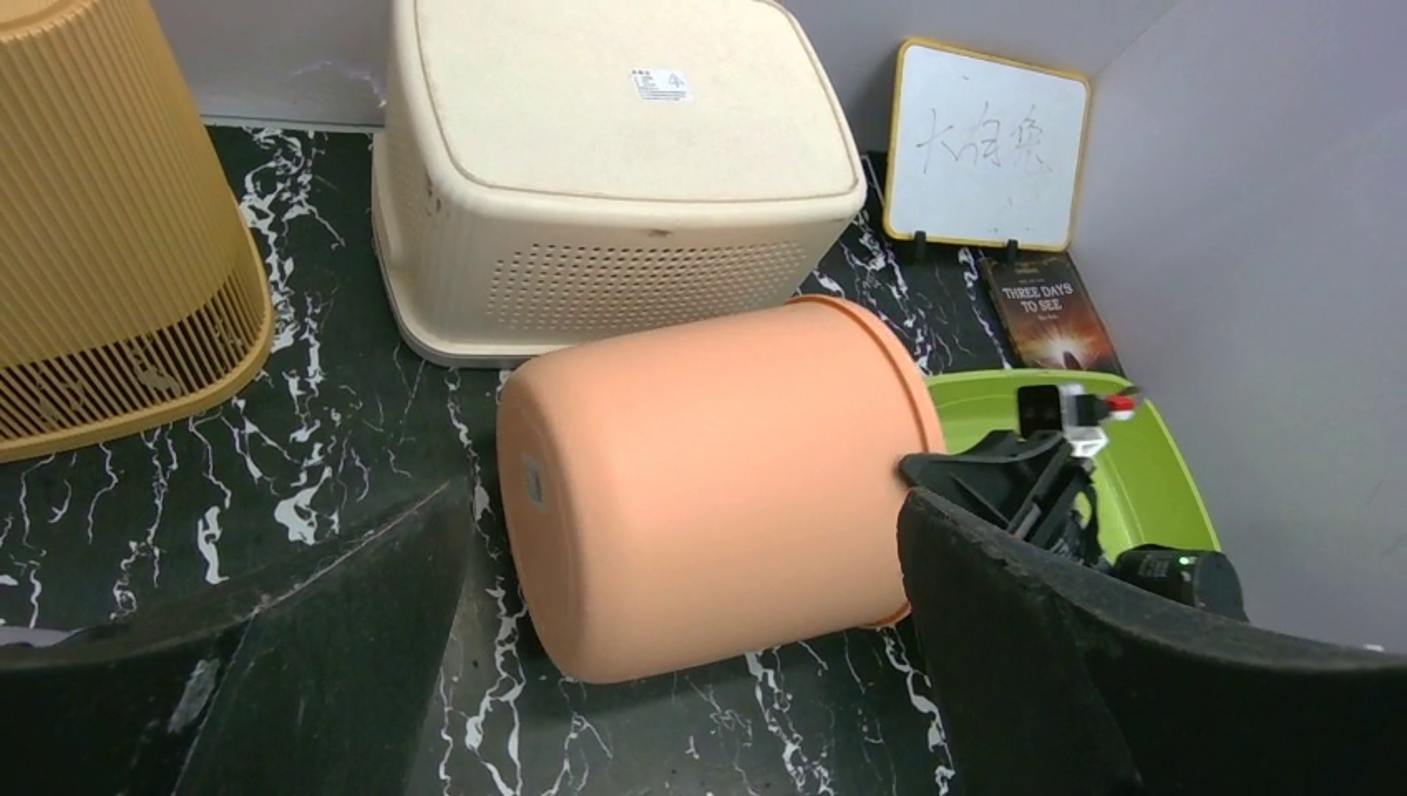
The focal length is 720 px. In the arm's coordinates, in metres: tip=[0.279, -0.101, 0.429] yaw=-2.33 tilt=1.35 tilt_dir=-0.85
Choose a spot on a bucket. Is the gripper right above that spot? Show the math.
Bucket: pixel (705, 438)
Spot straight below the gripper: (456, 676)
Gap right in the picture: about 0.098 m
Gap up in the picture: about 0.114 m
Picture right, in the arm's axes = (cos(yaw), sin(yaw)) = (cos(-2.33), sin(-2.33)) = (-0.688, -0.725)
Picture up, in the arm's axes = (-sin(yaw), cos(yaw)) = (0.725, -0.688)
Move = gap right * picture right + gap up * picture up = 0.098 * (-0.688, -0.725) + 0.114 * (0.725, -0.688) = (0.015, -0.149) m
New position = tip + move = (0.279, -0.101) + (0.015, -0.149) = (0.294, -0.250) m
Distance to move = sqrt(0.015^2 + (-0.149)^2) = 0.150 m
Lined up (within 0.02 m)? 0.150 >= 0.02, so no
